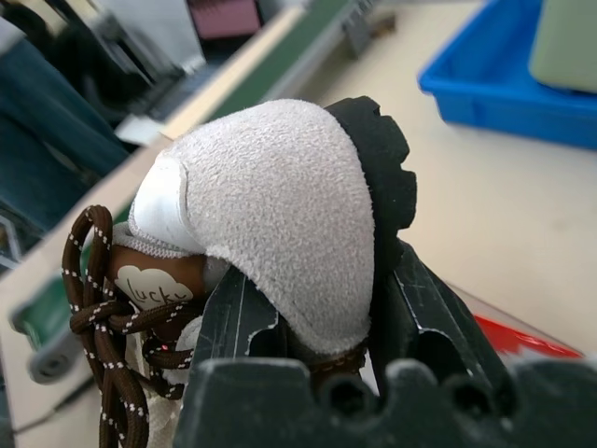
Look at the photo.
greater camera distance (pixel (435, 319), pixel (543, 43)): pixel (543, 43)
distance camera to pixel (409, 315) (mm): 61
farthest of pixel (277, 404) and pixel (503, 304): pixel (503, 304)
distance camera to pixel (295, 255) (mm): 61
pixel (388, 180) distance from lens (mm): 68
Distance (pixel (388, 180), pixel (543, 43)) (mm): 292
